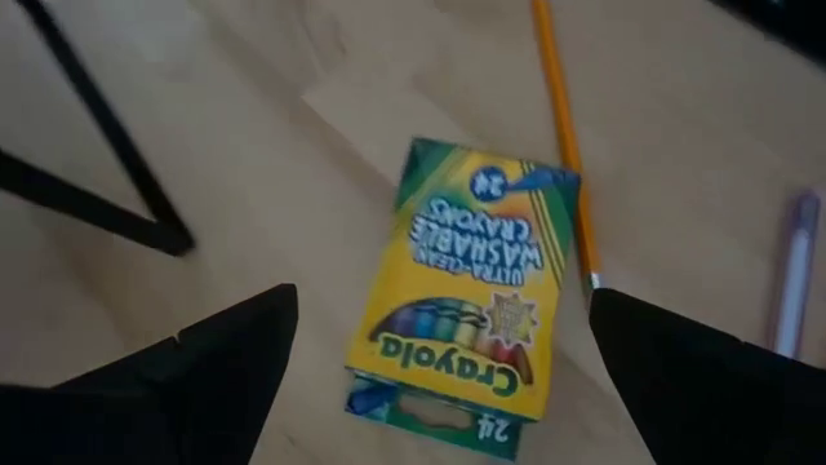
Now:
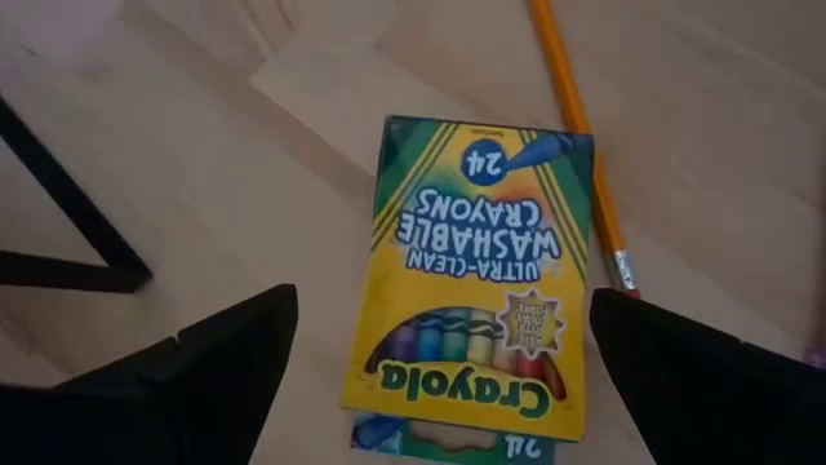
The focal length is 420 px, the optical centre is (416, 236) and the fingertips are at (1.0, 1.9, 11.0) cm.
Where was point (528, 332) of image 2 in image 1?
[507, 326]
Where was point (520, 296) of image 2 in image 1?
[505, 296]
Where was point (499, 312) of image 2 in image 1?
[485, 307]
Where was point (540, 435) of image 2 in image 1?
[507, 412]
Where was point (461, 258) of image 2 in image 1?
[459, 259]
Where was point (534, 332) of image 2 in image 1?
[513, 327]
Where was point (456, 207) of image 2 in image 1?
[461, 217]
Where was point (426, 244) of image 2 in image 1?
[432, 244]
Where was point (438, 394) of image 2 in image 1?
[426, 366]
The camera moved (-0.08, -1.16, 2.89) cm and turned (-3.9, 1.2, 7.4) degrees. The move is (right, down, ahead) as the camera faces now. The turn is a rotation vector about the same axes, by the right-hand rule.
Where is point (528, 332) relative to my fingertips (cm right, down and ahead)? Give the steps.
Match in image 1: (507, 326)
Lens distortion: small
With the camera's turn undone = (507, 326) rotated by (3.9, -1.2, -7.4) degrees = (506, 285)
Parallax in y = 285 − 332 = -47 px
Pixels from centre = 285 − 236 = 49 px
Depth = (focal length × move down − pixels from centre × move ahead) ÷ parallax = (420 × (-1.16) − 49 × 2.89) ÷ (-47) = (-487.2 − 141.61) ÷ (-47) = -628.81 ÷ (-47) = 13.4 cm
Right of the camera = (x − centre x) × depth ÷ focal length = (528 − 416) × 13.4 ÷ 420 = 3.6 cm
Down from the camera = (y − centre y) × depth ÷ focal length = (332 − 236) × 13.4 ÷ 420 = 3.1 cm
Offset = (right, down, depth) − fingertips = (3.6, 3.1, 13.4) − (1.0, 1.9, 11.0) = (2.6, 1.2, 2.4) cm
If I closed now, would that point be between the fingertips? no
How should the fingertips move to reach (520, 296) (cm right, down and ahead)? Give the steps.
Match in image 1: (505, 296)
Lens distortion: small
With the camera's turn undone = (505, 296) rotated by (3.9, -1.2, -7.4) degrees = (500, 256)
Parallax in y = 256 − 296 = -40 px
Pixels from centre = 256 − 236 = 20 px
Depth = (focal length × move down − pixels from centre × move ahead) ÷ parallax = (420 × (-1.16) − 20 × 2.89) ÷ (-40) = (-487.2 − 57.8) ÷ (-40) = -545 ÷ (-40) = 13.6 cm
Right of the camera = (x − centre x) × depth ÷ focal length = (520 − 416) × 13.6 ÷ 420 = 3.4 cm
Down from the camera = (y − centre y) × depth ÷ focal length = (296 − 236) × 13.6 ÷ 420 = 1.9 cm
Offset = (right, down, depth) − fingertips = (3.4, 1.9, 13.6) − (1.0, 1.9, 11.0) = (2.4, 0.0, 2.6) cm
If I closed now, would that point be between the fingertips? no
